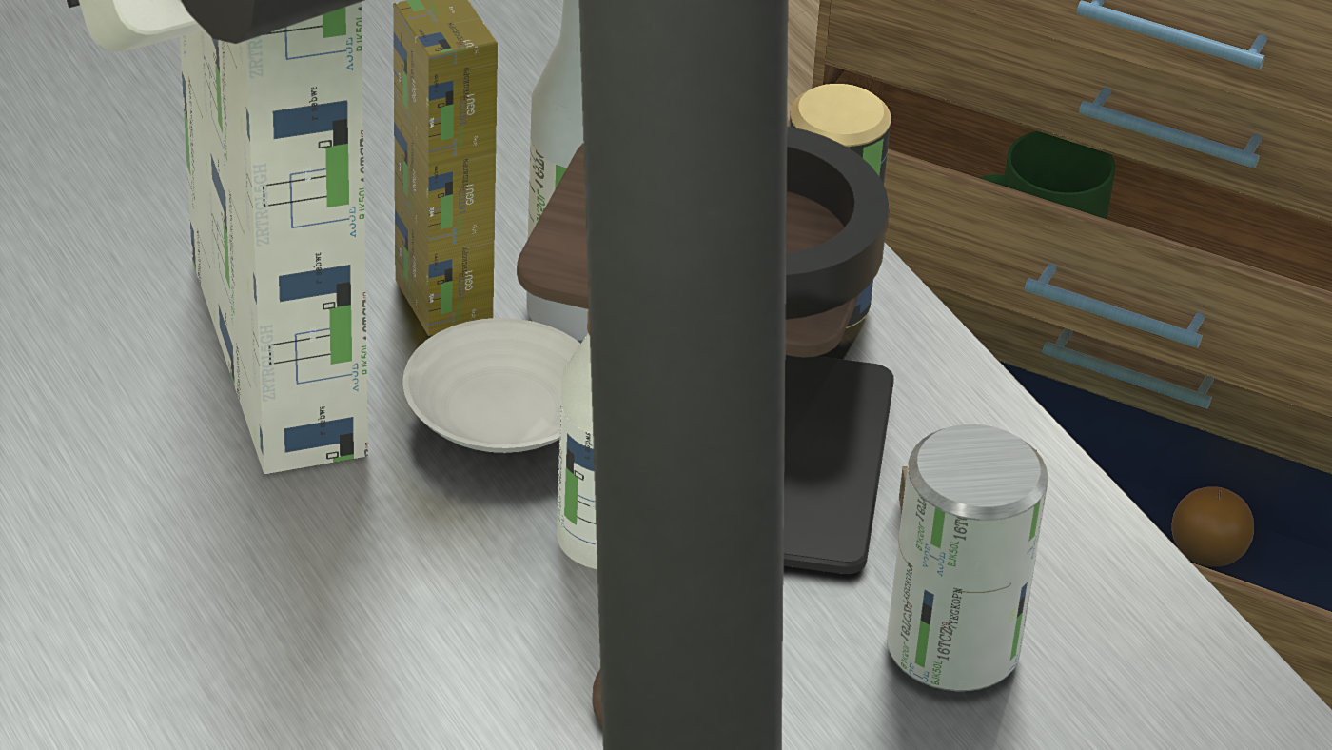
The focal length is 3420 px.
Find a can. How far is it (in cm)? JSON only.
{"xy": [966, 557], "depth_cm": 160.1}
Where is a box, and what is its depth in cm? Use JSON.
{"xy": [444, 161], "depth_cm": 177.7}
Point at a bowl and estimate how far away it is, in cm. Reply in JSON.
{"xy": [491, 384], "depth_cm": 181.6}
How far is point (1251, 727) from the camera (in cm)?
165.5
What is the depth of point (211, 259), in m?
1.814
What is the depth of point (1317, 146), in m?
2.690
